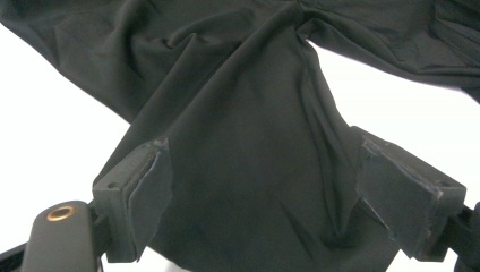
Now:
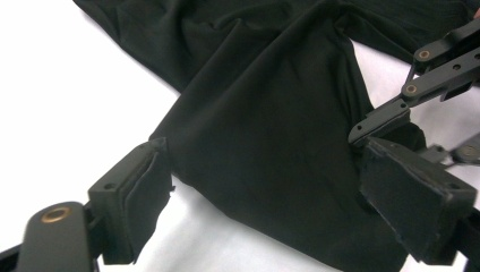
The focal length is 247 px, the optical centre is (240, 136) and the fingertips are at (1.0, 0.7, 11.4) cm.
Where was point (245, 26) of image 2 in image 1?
[201, 41]
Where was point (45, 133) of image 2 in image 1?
out of view
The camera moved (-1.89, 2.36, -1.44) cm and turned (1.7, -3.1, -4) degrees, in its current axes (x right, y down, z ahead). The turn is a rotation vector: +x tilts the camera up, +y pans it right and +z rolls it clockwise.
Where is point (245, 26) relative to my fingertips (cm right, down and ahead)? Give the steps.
Match in image 1: (201, 41)
Lens distortion: small
With the camera's turn undone = (201, 41) rotated by (-1.7, 3.1, 4) degrees = (221, 48)
Shift in x = 221 − 245 = -24 px
Pixels from centre = 221 − 240 = -19 px
Depth = (focal length × move right − pixels from centre × move ahead) / shift = (247 × (-1.89) − (-19) × (-1.44)) / (-24) = (-466.83 − 27.36) / (-24) = -494.19 / (-24) = 20.6 cm
Right of the camera = (x − centre x) × depth / focal length = (245 − 240) × 20.6 / 247 = 0.4 cm
Down from the camera = (y − centre y) × depth / focal length = (26 − 136) × 20.6 / 247 = -9.2 cm
From the fingertips = (right, down, depth) − fingertips = (0.4, -9.2, 20.6) − (1.0, 0.7, 11.4) = (-0.6, -9.9, 9.2) cm
Is that point where the fingertips would close? no
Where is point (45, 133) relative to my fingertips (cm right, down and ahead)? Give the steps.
Match in image 1: out of view, so can't triangulate
Depth by eye ≈ 15.1 cm
Right of the camera = (x − centre x) × depth / focal length = (45 − 240) × 15.1 / 247 = -11.9 cm
Down from the camera = (y − centre y) × depth / focal length = (133 − 136) × 15.1 / 247 = -0.2 cm
From the fingertips = (right, down, depth) − fingertips = (-11.9, -0.2, 15.1) − (1.0, 0.7, 11.4) = (-12.9, -0.9, 3.7) cm
Is that point where the fingertips would close? no
